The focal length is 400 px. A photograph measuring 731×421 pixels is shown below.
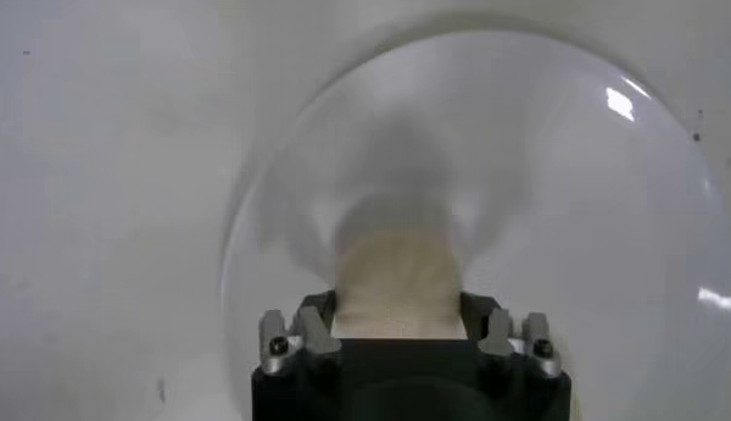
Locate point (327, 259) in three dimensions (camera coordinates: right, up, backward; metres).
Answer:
(-0.022, -0.029, -0.236)

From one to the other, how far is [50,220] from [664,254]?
373mm

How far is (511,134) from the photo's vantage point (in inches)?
9.38

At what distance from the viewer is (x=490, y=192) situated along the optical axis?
0.801 feet

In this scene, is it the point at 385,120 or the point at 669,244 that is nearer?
the point at 385,120

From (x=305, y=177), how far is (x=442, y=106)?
0.292 feet

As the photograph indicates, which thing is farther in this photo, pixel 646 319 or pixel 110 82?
pixel 646 319

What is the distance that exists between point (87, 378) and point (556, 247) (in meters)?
0.294

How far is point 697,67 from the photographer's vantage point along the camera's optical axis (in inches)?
10.16

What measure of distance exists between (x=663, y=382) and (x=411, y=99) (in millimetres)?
248

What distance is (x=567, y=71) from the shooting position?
0.226 meters

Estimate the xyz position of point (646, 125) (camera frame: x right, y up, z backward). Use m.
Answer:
(0.170, 0.052, -0.233)

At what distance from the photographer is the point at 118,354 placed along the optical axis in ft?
0.779

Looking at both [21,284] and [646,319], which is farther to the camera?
[646,319]

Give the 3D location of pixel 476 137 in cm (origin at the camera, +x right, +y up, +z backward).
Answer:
(6.7, 4.4, -23.7)

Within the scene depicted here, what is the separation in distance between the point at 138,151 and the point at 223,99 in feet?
0.188

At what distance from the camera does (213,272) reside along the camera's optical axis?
0.785ft

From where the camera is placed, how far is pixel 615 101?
0.758 ft

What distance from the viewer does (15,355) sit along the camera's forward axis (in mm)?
233

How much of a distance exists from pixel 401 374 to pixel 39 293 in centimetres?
21.9

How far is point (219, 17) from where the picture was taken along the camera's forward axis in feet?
0.765
